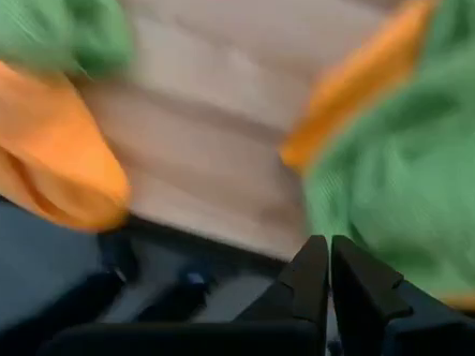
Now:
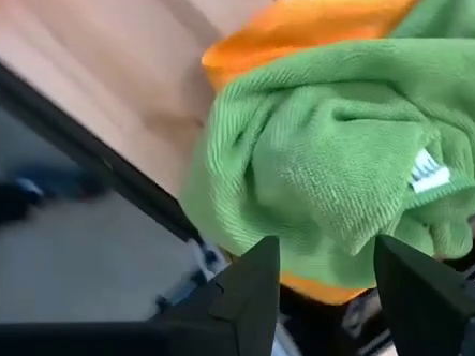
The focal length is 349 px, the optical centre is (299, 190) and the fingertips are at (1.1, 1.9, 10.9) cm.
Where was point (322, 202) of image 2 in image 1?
[423, 233]
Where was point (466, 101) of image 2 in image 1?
out of view
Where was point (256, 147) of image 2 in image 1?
[351, 210]
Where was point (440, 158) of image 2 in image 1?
out of view
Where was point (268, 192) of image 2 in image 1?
[376, 241]
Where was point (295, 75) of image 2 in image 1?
[356, 141]
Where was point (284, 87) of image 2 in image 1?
[353, 156]
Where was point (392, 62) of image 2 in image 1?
[431, 89]
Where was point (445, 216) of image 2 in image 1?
out of view
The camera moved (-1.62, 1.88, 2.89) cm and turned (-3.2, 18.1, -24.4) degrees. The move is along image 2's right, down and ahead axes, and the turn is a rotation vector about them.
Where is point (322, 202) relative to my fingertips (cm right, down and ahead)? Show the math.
Match in image 1: (423, 233)
Lens distortion: small
Without the rotation = (423, 233) rotated by (3.2, -18.1, 24.4) degrees = (288, 234)
Shift in x = 288 - 322 = -34 px
Pixels from centre = 288 - 299 = -11 px
Depth = (focal length × move right - pixels from centre × move ahead) / shift = (349 × (-1.62) - (-11) × 2.89) / (-34) = (-565.38 - (-31.79)) / (-34) = -533.59 / (-34) = 15.7 cm
Right of the camera = (x - centre x) × depth / focal length = (322 - 299) × 15.7 / 349 = 1.0 cm
Down from the camera = (y - centre y) × depth / focal length = (202 - 190) × 15.7 / 349 = 0.5 cm
From the fingertips = (right, down, depth) - fingertips = (1.0, 0.5, 15.7) - (1.1, 1.9, 10.9) = (-0.1, -1.4, 4.8) cm
Between the fingers? no
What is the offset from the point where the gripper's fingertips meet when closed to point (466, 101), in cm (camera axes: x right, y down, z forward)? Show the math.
Match in image 1: out of view, so can't triangulate
Estimated depth ≈ 17.8 cm
Right of the camera = (x - centre x) × depth / focal length = (466 - 299) × 17.8 / 349 = 8.5 cm
Down from the camera = (y - centre y) × depth / focal length = (101 - 190) × 17.8 / 349 = -4.5 cm
From the fingertips = (right, down, depth) - fingertips = (8.5, -4.5, 17.8) - (1.1, 1.9, 10.9) = (7.4, -6.4, 6.9) cm
Between the fingers? no
